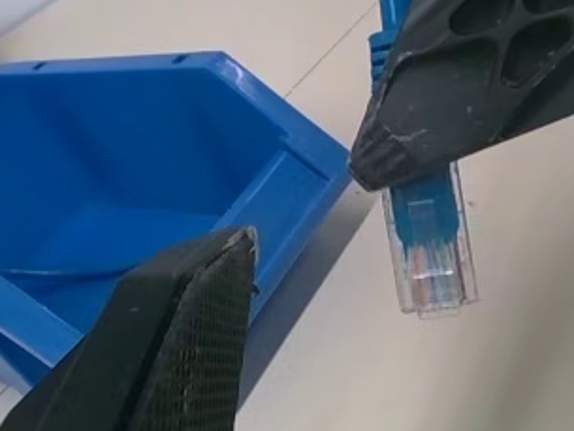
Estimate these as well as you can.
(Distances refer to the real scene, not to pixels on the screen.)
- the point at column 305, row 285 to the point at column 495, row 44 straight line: 20.8 cm
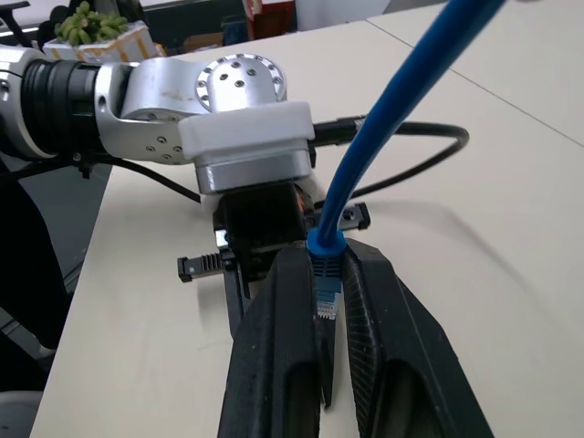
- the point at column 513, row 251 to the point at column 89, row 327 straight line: 25.3 cm
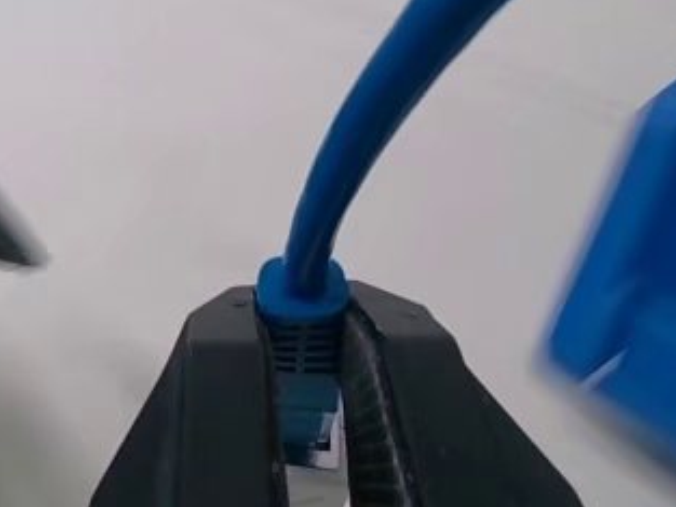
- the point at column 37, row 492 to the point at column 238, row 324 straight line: 20.2 cm
